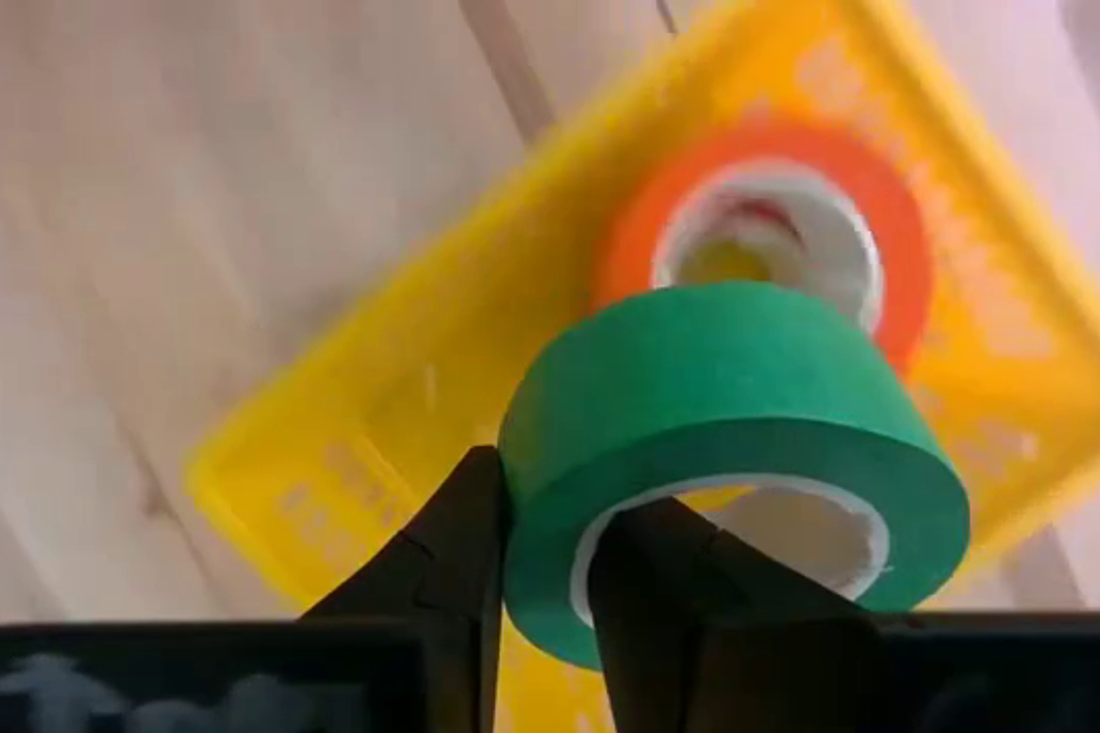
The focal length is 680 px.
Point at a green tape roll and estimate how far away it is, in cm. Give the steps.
Position in the image: (719, 385)
Edges: (512, 501), (923, 422)
Span in the image = √((923 − 512)² + (501 − 422)²) = 419 px
True span ≈ 5.1 cm
Distance = focal length × true span / span in the image = 680 × 5.1 / 419 = 8.3 cm
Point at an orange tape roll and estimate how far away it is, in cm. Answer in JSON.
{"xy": [741, 186], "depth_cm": 13.4}
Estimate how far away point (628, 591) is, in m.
0.079
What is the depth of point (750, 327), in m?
0.086
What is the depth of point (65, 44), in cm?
17.1
